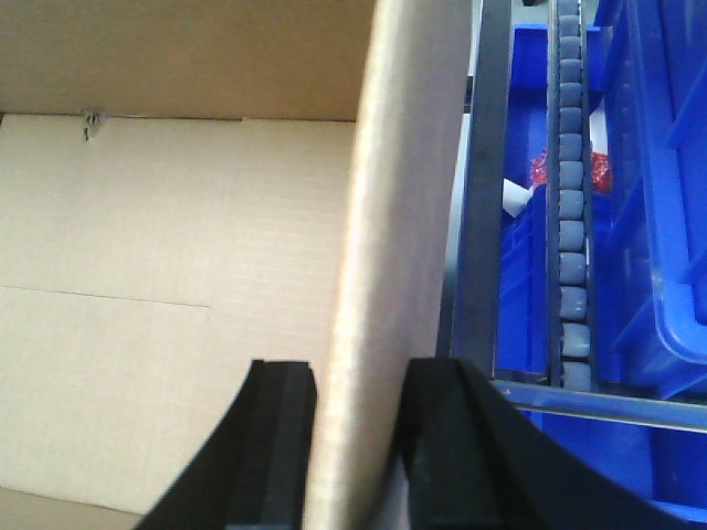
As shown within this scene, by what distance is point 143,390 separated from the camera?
331mm

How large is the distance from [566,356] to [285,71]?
0.312 m

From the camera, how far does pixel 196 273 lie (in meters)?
0.343

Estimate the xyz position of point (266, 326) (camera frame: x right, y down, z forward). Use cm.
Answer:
(-5.1, 4.8, 32.2)

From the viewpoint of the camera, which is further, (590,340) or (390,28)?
(590,340)

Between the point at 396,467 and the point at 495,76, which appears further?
the point at 495,76

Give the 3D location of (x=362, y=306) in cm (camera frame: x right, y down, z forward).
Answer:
(0.1, 1.0, 8.6)

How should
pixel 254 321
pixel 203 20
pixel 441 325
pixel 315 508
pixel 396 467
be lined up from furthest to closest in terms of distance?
pixel 441 325
pixel 254 321
pixel 203 20
pixel 396 467
pixel 315 508

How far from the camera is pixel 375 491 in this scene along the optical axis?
0.305 ft

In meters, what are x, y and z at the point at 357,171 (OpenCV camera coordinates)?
(0.001, -0.012, 0.092)

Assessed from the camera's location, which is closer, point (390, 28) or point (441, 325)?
point (390, 28)

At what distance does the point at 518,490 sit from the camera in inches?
2.75

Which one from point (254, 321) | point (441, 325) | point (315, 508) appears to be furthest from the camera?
point (441, 325)

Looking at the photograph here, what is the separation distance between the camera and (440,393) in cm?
9.8

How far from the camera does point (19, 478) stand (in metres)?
0.336

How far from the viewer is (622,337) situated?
16.63 inches

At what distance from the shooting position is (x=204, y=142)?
1.193 feet

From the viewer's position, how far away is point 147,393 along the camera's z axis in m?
0.329

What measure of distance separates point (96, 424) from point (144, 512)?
0.059 metres

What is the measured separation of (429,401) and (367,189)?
0.125ft

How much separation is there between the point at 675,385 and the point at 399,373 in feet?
1.084

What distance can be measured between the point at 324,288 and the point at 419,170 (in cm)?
21.5

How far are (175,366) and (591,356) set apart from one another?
1.036ft
